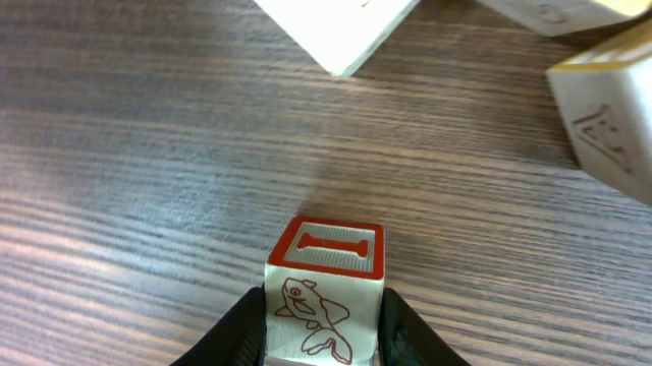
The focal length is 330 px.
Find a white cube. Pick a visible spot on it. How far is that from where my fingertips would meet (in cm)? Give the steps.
Where the fingertips would meet: pixel (322, 303), depth ≈ 9.5 cm
White cube: pixel (324, 267), depth ≈ 8.5 cm
Ahead = object depth − fingertip depth = 8.5 − 9.5 = -1.0 cm
Right of the fingertips ≈ 0.1 cm
Down from the fingertips ≈ -1.3 cm
Straight-line distance = √(ahead² + right² + down²) = √((-1.0)² + 0.1² + (-1.3)²) = 1.6 cm
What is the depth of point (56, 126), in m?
0.114
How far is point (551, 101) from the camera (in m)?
0.084
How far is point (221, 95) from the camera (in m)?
0.100
